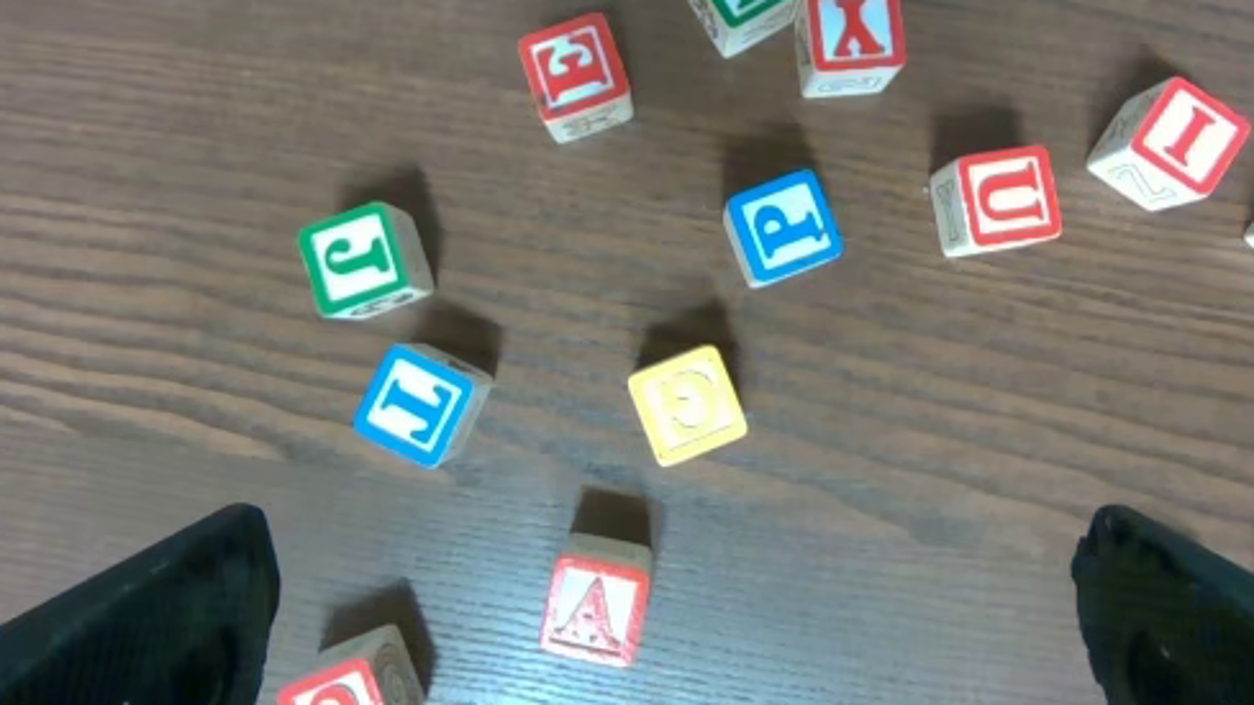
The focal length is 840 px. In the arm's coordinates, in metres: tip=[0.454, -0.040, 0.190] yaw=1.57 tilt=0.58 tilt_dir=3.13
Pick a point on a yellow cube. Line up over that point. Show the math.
Yellow cube: pixel (680, 388)
Spot straight below the gripper: (655, 431)
Gap right in the image ≈ 0.008 m
Gap up in the image ≈ 0.014 m
Image right, in the arm's axes = (cos(yaw), sin(yaw)) = (cos(1.57), sin(1.57)) = (0.001, 1.000)
Image up, in the arm's axes = (-sin(yaw), cos(yaw)) = (-1.000, 0.001)
Move = gap right × image right + gap up × image up = 0.008 × (0.001, 1.000) + 0.014 × (-1.000, 0.001) = (-0.014, 0.008) m
Target = tip + move = (0.454, -0.040) + (-0.014, 0.008) = (0.440, -0.032) m
Distance to move = √((-0.014)² + 0.008²) = 0.016 m
Lined up to begin with (within 0.02 m)? 0.016 < 0.02, so yes
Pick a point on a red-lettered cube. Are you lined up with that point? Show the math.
Red-lettered cube: pixel (568, 52)
Spot straight below the gripper: (655, 431)
Gap right in the image ≈ -0.030 m
Gap up in the image ≈ 0.121 m
Image right, in the arm's axes = (cos(yaw), sin(yaw)) = (cos(1.57), sin(1.57)) = (0.001, 1.000)
Image up, in the arm's axes = (-sin(yaw), cos(yaw)) = (-1.000, 0.001)
Move = gap right × image right + gap up × image up = -0.030 × (0.001, 1.000) + 0.121 × (-1.000, 0.001) = (-0.121, -0.030) m
Target = tip + move = (0.454, -0.040) + (-0.121, -0.030) = (0.333, -0.070) m
Distance to move = √((-0.121)² + (-0.030)²) = 0.125 m
Lined up (within 0.02 m)? 0.125 ≥ 0.02, so no
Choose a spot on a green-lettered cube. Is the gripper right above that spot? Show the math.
Green-lettered cube: pixel (362, 244)
Spot straight below the gripper: (655, 431)
Gap right in the image ≈ -0.094 m
Gap up in the image ≈ 0.057 m
Image right, in the arm's axes = (cos(yaw), sin(yaw)) = (cos(1.57), sin(1.57)) = (0.001, 1.000)
Image up, in the arm's axes = (-sin(yaw), cos(yaw)) = (-1.000, 0.001)
Move = gap right × image right + gap up × image up = -0.094 × (0.001, 1.000) + 0.057 × (-1.000, 0.001) = (-0.057, -0.094) m
Target = tip + move = (0.454, -0.040) + (-0.057, -0.094) = (0.397, -0.134) m
Distance to move = √((-0.057)² + (-0.094)²) = 0.110 m
Lined up (within 0.02 m)? 0.110 ≥ 0.02, so no
